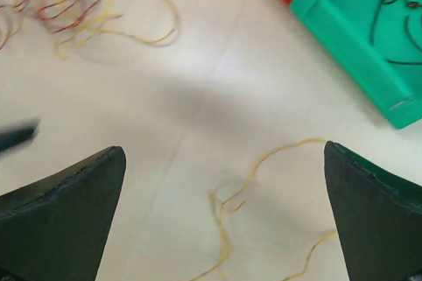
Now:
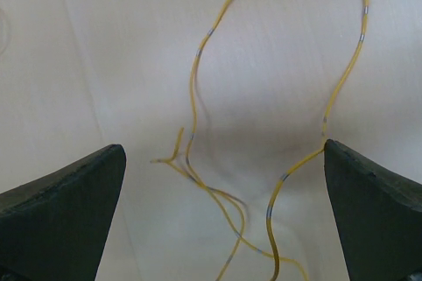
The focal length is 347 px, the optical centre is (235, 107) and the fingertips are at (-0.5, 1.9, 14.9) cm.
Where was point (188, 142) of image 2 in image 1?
[229, 196]
